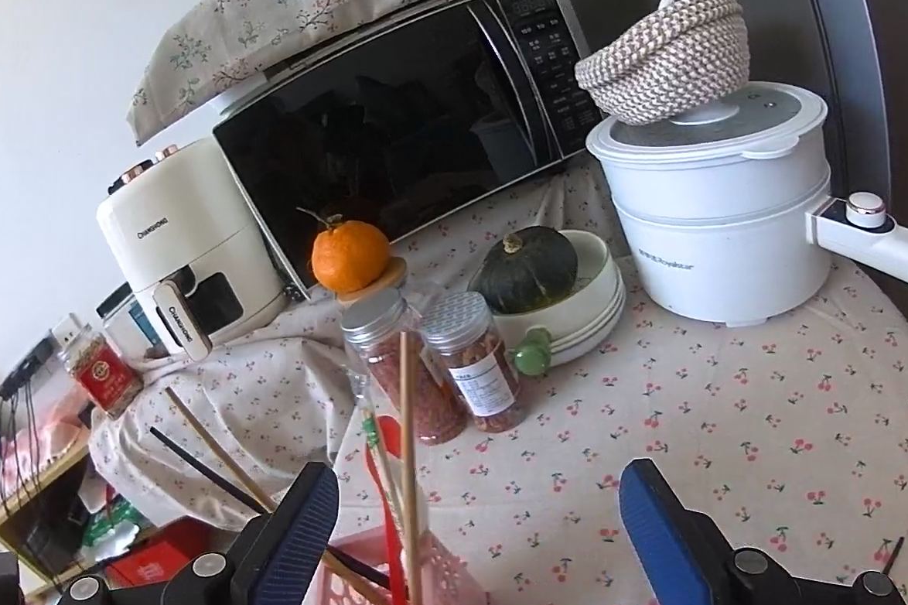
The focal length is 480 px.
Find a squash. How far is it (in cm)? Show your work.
Location: (351, 251)
Edge pixels: (347, 292), (353, 221)
Span in pixels = sqrt((353 - 347)^2 + (292 - 221)^2) = 71 px
Physical span: about 7.3 cm
Depth = focal length * physical span / span in pixels = 480 * 7.3 / 71 = 49.4 cm
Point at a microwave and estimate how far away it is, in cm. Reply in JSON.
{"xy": [454, 97], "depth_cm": 51.2}
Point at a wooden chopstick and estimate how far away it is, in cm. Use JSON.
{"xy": [411, 514], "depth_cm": 21.9}
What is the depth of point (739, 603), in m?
0.07
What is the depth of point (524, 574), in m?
0.31
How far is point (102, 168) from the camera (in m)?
0.66
